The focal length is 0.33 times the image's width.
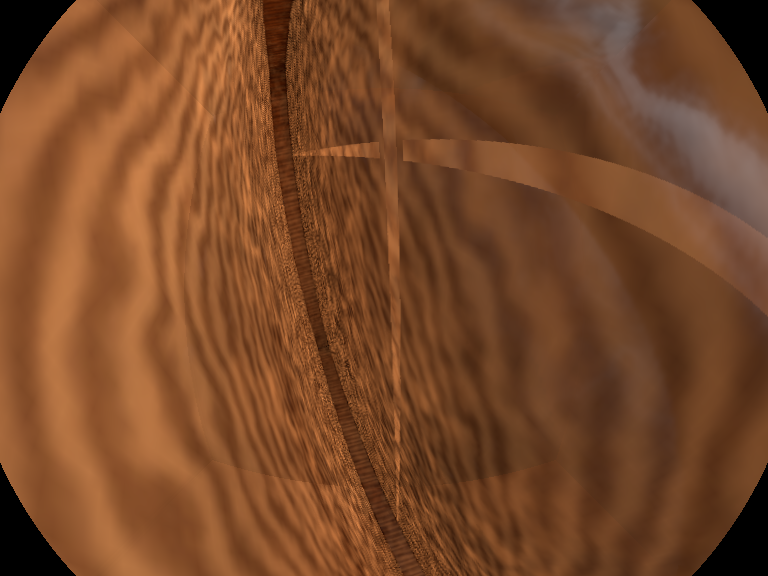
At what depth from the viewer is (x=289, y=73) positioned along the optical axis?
899mm

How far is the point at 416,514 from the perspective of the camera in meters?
0.386

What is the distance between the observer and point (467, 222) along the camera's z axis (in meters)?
0.095

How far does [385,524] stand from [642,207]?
184.6 cm

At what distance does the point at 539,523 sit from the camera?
6.9 centimetres

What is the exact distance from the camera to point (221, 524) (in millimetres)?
45

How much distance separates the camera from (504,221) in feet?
0.250

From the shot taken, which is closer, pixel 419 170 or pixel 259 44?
pixel 419 170

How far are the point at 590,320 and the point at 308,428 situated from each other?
361 mm

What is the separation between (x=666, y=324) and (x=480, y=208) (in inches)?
2.83

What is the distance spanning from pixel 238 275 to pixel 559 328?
0.213 meters

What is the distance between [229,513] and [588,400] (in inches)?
4.99

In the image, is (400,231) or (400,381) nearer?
(400,231)

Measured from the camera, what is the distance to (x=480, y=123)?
71 mm

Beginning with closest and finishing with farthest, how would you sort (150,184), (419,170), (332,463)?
(150,184), (419,170), (332,463)

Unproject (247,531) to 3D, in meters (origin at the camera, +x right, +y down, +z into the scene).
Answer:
(-0.053, 0.095, 0.056)

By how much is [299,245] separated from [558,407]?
80.61 inches

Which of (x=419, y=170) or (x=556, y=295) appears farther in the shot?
(x=419, y=170)

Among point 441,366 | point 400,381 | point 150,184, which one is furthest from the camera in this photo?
point 400,381

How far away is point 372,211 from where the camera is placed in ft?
0.669

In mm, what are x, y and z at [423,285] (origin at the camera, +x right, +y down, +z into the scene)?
(23, -1, 148)

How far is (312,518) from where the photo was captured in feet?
0.452

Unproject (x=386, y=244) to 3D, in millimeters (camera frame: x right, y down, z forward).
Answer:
(2, -33, 191)
